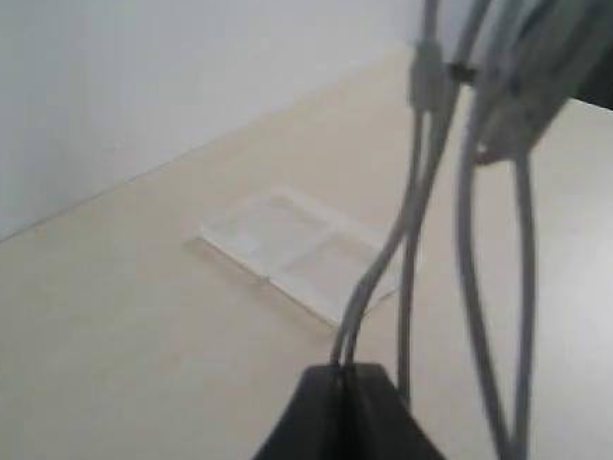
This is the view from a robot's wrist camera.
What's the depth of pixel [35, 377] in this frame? 52.7 cm
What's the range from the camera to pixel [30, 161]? 64.6 cm
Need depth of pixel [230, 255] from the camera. 64.3 cm
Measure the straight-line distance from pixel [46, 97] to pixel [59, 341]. 22.1 cm
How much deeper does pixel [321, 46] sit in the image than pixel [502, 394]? 39.0 cm
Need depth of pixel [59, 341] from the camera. 55.8 cm
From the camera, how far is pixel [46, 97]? 63.0 cm
